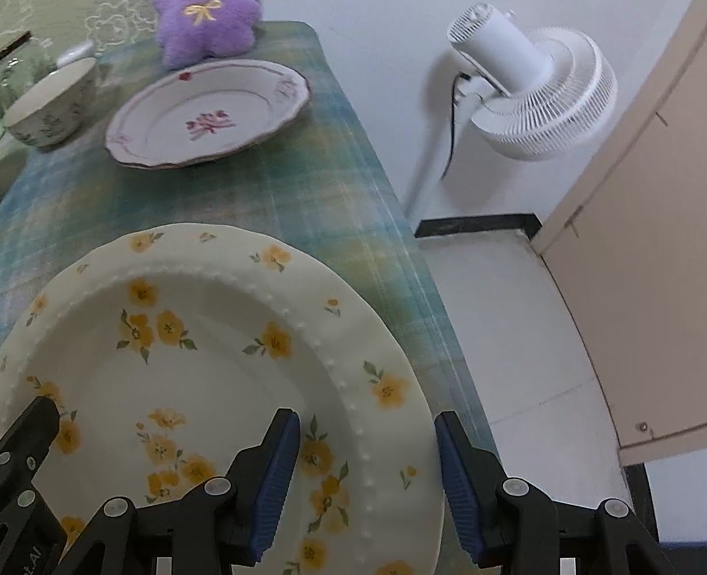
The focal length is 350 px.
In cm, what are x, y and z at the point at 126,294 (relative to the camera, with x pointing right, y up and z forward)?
(-9.6, 0.0, 12.7)

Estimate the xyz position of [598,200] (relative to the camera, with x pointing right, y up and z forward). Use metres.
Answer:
(0.743, 0.291, 0.869)

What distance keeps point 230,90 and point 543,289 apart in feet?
3.78

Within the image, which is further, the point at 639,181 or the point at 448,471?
the point at 639,181

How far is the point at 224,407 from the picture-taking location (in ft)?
0.41

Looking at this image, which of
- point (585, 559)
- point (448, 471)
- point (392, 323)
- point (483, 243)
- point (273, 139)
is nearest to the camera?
point (585, 559)

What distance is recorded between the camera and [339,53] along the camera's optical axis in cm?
53.1

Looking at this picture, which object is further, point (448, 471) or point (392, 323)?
point (392, 323)

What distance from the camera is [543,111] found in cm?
41.7

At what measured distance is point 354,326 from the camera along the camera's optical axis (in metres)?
0.12

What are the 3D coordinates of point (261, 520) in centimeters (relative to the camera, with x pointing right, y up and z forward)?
(-2.2, -5.3, 6.7)

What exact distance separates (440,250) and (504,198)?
0.29m

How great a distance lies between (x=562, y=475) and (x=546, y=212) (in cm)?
90.0

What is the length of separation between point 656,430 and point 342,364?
3.800ft

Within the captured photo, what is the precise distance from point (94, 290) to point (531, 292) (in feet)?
3.98

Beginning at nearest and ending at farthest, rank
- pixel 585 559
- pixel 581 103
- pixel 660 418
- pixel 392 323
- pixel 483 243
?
pixel 585 559 < pixel 392 323 < pixel 581 103 < pixel 660 418 < pixel 483 243

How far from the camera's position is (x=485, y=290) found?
1080mm

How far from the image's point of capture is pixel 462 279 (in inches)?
43.04

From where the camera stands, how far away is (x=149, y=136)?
0.823 feet

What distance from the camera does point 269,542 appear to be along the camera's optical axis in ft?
0.22

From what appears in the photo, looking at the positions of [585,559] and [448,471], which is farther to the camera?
[448,471]

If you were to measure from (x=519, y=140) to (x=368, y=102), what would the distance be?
323 millimetres

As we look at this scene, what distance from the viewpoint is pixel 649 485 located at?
0.69 metres
